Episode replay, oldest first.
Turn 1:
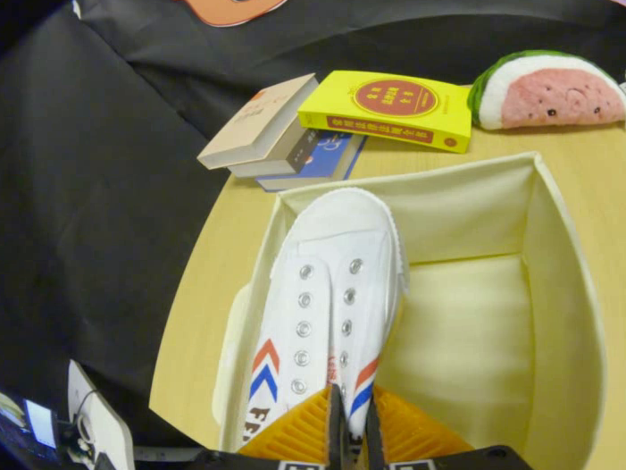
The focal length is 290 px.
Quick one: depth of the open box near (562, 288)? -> 12.0cm
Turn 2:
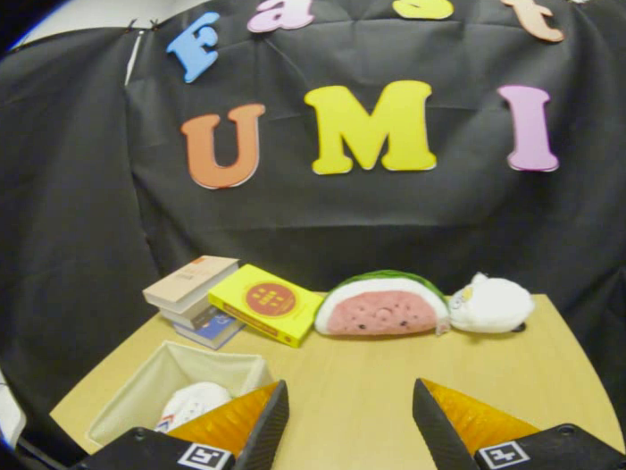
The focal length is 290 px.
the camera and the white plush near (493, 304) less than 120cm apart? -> yes
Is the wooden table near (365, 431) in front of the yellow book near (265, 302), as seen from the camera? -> yes
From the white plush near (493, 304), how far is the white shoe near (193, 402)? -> 60.2cm
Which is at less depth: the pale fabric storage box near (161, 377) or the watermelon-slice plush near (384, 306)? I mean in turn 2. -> the pale fabric storage box
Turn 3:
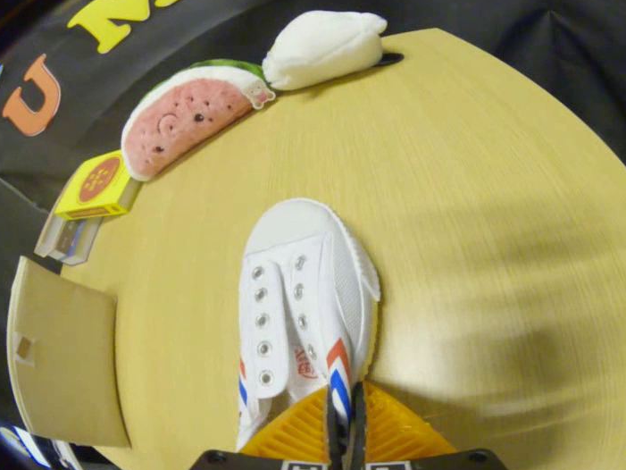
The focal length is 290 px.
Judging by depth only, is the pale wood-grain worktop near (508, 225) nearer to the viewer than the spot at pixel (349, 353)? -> no
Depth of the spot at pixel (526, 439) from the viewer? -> 7.8cm
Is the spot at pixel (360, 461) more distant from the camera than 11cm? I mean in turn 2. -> yes
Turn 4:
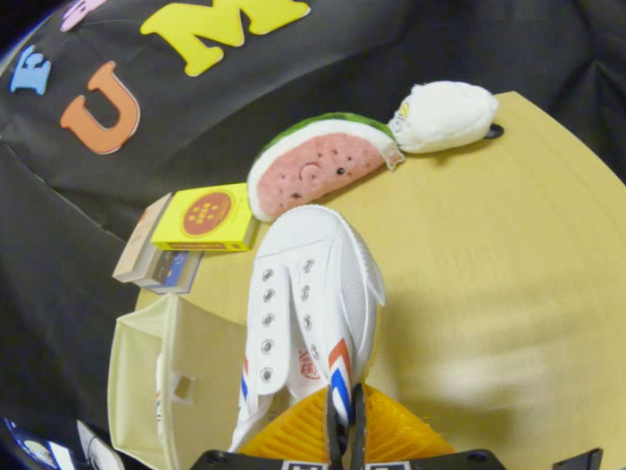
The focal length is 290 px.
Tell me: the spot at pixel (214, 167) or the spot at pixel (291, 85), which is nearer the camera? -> the spot at pixel (291, 85)
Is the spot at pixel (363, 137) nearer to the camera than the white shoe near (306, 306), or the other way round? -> the white shoe near (306, 306)
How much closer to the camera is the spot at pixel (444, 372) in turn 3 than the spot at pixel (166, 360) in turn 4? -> 13.6cm
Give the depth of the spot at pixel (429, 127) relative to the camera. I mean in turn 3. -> 22.8cm
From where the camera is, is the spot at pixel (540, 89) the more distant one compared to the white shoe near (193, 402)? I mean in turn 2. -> yes
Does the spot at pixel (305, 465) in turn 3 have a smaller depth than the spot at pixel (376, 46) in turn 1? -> yes
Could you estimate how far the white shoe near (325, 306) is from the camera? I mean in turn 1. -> 14.2cm
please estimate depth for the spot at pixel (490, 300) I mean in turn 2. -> 50.3cm
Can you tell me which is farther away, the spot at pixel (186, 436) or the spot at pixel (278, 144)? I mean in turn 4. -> the spot at pixel (278, 144)
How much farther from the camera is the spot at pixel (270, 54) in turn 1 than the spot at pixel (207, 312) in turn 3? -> 34.6cm
